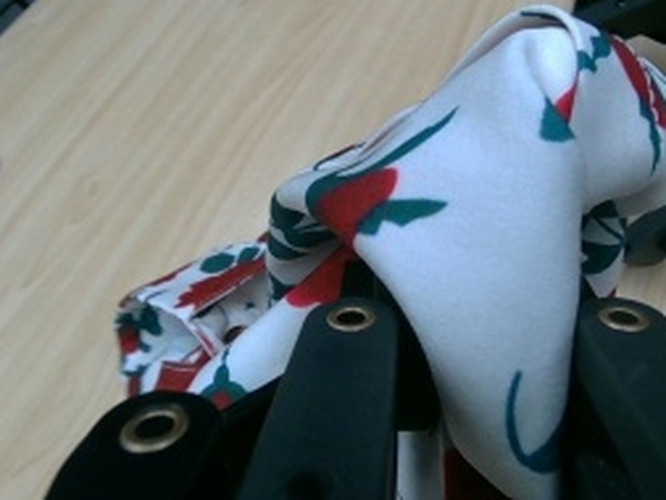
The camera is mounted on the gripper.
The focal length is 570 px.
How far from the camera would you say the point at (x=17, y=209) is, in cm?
Approx. 33.7 cm.
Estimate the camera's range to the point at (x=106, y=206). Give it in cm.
Approx. 31.6 cm.
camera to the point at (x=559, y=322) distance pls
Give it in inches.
Approx. 2.9 in.
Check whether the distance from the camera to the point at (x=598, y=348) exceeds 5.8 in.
No.
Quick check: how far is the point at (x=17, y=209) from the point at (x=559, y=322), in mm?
Approx. 333 mm.
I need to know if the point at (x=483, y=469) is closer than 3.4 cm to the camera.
No.
